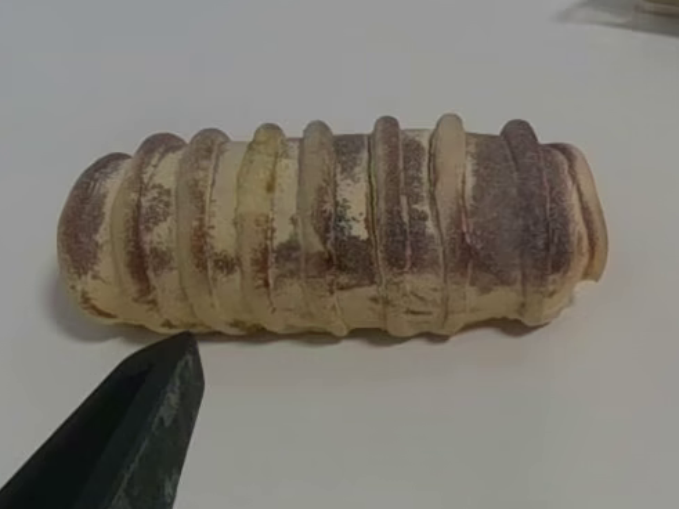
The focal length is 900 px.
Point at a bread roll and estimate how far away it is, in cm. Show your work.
Pixel: (332, 228)
Opposite edges: (56, 242), (606, 219)
Apparent span = sqrt((606 - 56)^2 + (242 - 219)^2) = 550 px
Real span ≈ 17.2 cm
Distance from the camera = focal length * real span / apparent span = 900 * 17.2 / 550 = 28.1 cm
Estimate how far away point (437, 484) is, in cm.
26.1
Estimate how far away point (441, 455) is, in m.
0.268
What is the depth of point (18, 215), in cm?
34.6
